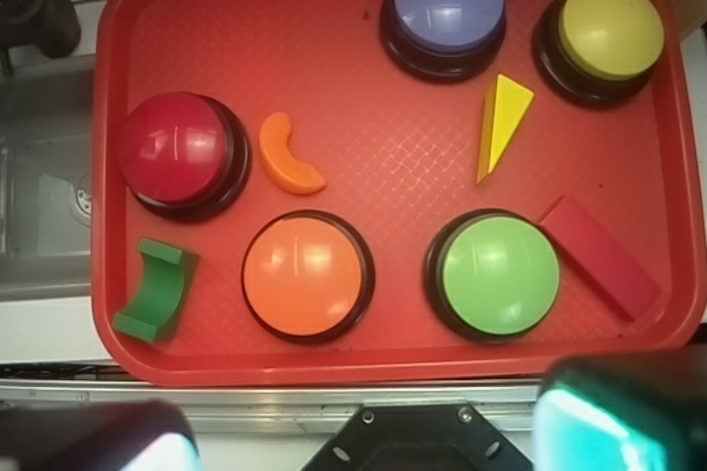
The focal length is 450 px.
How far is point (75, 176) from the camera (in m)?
0.31
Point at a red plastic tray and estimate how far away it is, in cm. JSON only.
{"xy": [366, 352], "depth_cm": 30.0}
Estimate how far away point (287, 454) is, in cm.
29.5
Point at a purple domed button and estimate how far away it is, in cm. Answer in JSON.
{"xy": [448, 2], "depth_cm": 28.0}
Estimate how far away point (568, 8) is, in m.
0.28
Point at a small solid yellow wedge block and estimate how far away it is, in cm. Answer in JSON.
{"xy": [507, 121], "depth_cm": 28.2}
